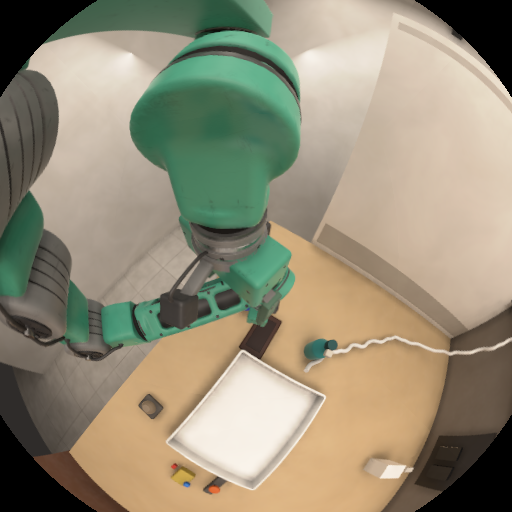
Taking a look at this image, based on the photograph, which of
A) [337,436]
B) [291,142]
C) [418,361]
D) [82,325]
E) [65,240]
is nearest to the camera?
[291,142]

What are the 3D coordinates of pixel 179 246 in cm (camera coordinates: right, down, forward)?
(-80.1, -9.9, 178.3)

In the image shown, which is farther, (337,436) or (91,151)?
(91,151)

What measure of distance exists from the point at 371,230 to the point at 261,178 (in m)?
0.679

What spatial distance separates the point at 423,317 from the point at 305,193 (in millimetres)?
1338

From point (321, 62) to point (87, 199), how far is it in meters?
1.862

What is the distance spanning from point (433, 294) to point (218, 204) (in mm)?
972

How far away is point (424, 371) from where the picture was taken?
47.3 cm

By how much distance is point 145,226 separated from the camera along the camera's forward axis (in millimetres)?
1515

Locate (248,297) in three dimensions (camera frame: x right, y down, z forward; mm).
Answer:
(-7, 37, 160)

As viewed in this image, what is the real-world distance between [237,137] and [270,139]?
13mm

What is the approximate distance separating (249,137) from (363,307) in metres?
0.810

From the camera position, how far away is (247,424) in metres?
0.392

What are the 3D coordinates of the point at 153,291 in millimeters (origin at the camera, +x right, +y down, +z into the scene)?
(-946, 328, 1471)

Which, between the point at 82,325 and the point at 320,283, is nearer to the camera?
the point at 82,325

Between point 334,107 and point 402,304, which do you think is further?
point 334,107

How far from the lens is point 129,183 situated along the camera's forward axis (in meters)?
1.122

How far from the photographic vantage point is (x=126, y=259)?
147.3 centimetres

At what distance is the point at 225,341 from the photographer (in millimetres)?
557

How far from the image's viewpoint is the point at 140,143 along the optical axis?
0.063m

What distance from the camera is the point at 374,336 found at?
0.592 meters

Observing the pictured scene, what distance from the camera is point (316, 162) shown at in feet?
4.123

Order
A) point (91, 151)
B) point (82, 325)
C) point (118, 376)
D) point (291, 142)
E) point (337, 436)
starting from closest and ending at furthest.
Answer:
point (291, 142) < point (82, 325) < point (337, 436) < point (91, 151) < point (118, 376)
